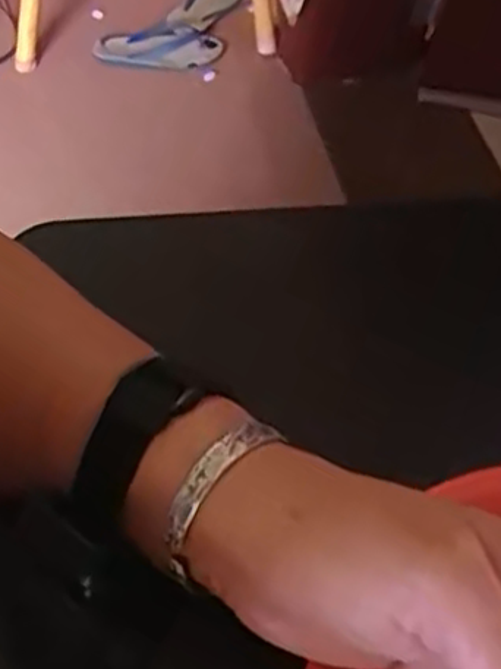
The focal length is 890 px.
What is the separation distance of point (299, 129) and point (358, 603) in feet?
4.836

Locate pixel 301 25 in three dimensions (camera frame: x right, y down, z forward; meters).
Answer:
(0.104, -0.609, 1.703)

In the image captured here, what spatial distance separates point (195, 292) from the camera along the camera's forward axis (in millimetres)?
550

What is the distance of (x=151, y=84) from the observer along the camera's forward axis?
175.2 cm

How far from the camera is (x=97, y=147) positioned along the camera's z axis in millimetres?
1772

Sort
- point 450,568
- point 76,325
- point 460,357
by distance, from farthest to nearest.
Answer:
point 460,357, point 76,325, point 450,568

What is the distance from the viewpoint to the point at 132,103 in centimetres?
176.0

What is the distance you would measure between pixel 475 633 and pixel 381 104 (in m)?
1.538

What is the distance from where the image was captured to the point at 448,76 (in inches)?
62.77

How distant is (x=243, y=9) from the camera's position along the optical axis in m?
1.722

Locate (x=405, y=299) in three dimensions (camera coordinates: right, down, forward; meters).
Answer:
(0.083, -0.021, 0.501)

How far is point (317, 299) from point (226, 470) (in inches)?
10.26

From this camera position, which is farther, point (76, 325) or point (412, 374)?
point (412, 374)

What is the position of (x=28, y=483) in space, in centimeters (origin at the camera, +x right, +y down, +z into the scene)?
(-7.8, 5.2, 32.2)

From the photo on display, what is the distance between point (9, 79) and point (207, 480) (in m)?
1.642

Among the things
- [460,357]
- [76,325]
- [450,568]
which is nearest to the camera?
[450,568]

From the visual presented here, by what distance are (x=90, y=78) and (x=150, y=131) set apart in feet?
0.584

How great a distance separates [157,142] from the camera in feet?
5.776

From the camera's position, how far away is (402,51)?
1.606m

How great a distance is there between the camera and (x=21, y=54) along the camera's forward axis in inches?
58.97

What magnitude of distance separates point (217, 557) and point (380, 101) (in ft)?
4.960

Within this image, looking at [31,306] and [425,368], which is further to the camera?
[425,368]

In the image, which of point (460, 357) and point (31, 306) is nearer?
point (31, 306)
